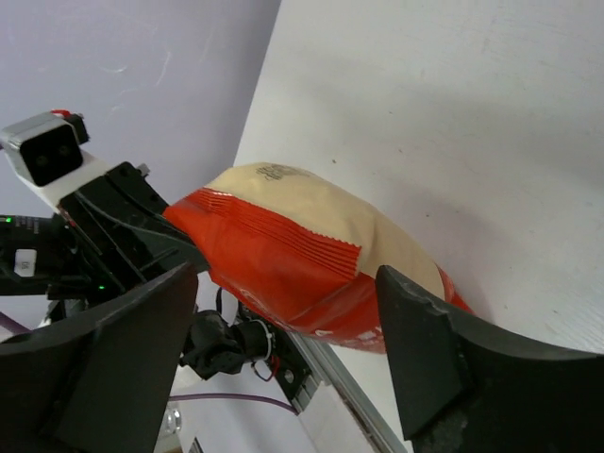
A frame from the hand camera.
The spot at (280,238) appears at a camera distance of 18.5 cm.
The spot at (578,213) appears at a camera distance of 27.5 cm.
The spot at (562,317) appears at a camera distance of 28.3 cm.
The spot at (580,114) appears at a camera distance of 27.3 cm.
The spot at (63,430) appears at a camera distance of 6.8 cm.
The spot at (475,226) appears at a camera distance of 33.8 cm.
